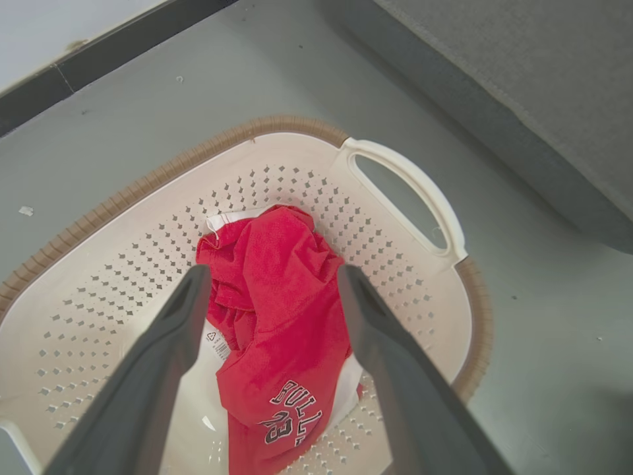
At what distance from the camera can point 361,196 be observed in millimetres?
240

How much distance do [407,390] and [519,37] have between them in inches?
12.13

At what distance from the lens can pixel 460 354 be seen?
0.20 m

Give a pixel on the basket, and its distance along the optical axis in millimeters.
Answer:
[123,277], 254 millimeters

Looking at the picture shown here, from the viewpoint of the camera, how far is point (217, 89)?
0.42 metres

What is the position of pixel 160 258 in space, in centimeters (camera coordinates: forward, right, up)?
(27.6, -13.9, -1.9)

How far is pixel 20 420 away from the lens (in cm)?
17.1

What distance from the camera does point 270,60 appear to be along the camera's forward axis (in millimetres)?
462

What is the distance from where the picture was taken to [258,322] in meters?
0.25

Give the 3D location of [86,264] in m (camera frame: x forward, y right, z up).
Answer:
(0.206, -0.159, -0.019)

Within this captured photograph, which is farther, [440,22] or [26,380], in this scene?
[440,22]

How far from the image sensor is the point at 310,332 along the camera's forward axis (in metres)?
0.26

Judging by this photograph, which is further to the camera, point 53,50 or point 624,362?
point 624,362

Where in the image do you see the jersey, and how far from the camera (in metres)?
(275,297), 0.253 metres

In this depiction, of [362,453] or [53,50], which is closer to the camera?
[362,453]

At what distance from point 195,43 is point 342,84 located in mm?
226

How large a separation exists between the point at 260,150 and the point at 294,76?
0.28 m

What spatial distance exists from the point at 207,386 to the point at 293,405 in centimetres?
9.5

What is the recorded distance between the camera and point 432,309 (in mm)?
233
